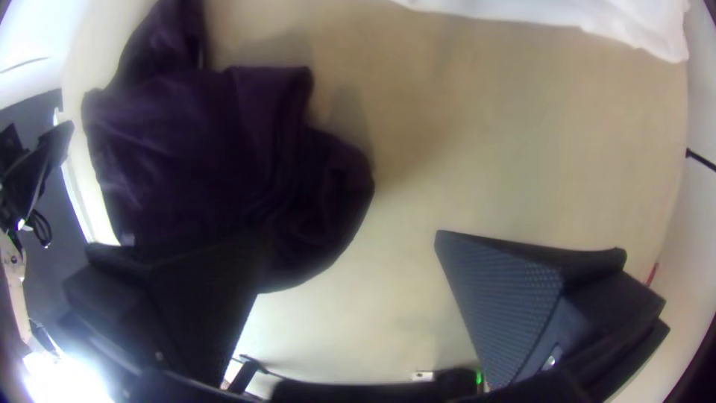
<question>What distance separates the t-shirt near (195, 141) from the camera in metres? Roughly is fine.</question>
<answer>The t-shirt near (195, 141) appears at a camera distance of 0.14 m.</answer>
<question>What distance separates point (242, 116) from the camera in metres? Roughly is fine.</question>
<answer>Point (242, 116) appears at a camera distance of 0.13 m.</answer>
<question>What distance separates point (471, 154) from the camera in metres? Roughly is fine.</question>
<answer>Point (471, 154) appears at a camera distance of 0.15 m.</answer>
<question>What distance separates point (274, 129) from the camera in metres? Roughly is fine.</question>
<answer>Point (274, 129) appears at a camera distance of 0.13 m.</answer>
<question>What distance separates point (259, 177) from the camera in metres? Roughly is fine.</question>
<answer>Point (259, 177) appears at a camera distance of 0.14 m.</answer>
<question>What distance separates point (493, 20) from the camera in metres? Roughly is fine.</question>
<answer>Point (493, 20) appears at a camera distance of 0.12 m.</answer>
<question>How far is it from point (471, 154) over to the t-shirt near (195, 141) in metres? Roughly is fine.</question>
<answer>The 3D distance between point (471, 154) and the t-shirt near (195, 141) comes to 0.17 m.</answer>
